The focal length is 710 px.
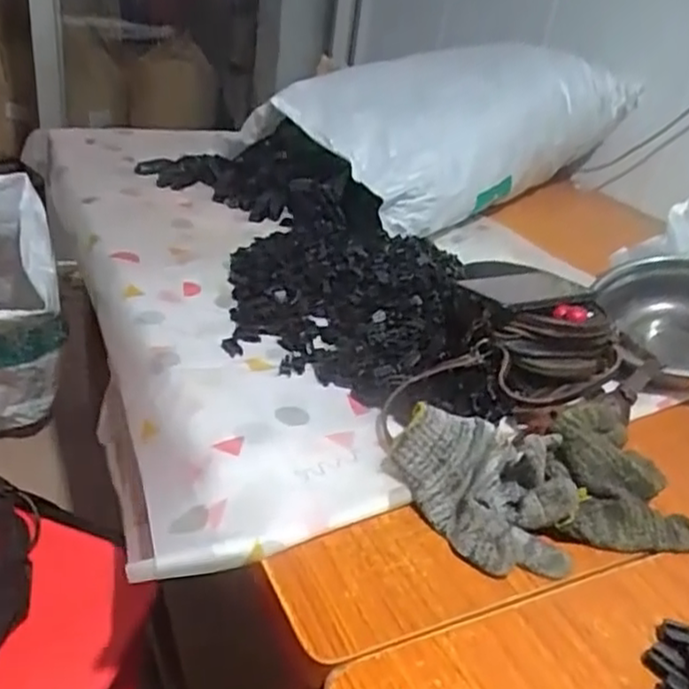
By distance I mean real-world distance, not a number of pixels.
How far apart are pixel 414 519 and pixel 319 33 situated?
1.971 metres

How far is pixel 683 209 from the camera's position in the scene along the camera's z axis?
87.8 cm

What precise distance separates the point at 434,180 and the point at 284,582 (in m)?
0.694

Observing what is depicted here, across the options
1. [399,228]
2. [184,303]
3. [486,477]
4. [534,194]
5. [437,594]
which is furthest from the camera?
[534,194]

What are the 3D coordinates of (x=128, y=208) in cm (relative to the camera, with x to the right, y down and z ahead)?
(-30.3, -19.1, 99.7)

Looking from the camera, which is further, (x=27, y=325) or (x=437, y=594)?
(x=27, y=325)

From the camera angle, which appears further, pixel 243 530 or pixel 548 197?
pixel 548 197

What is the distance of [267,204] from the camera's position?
3.485ft

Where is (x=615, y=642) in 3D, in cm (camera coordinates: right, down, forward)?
(18.2, 19.9, 47.5)

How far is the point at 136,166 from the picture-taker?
1138 mm

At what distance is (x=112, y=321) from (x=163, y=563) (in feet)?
1.200

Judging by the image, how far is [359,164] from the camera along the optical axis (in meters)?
1.011

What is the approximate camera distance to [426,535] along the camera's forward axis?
21.27 inches

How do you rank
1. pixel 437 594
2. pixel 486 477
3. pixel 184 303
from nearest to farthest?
pixel 437 594 < pixel 486 477 < pixel 184 303

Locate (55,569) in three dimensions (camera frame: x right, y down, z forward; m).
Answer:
(-0.281, 0.218, 0.690)

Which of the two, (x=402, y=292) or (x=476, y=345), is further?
(x=402, y=292)

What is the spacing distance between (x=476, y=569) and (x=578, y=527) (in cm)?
9.1

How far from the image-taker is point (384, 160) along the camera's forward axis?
1014mm

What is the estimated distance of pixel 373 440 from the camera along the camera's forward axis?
623 millimetres

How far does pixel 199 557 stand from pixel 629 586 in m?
0.311

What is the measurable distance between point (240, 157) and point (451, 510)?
793 millimetres

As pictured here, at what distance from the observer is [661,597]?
0.513 meters

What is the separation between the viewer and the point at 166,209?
1023 mm
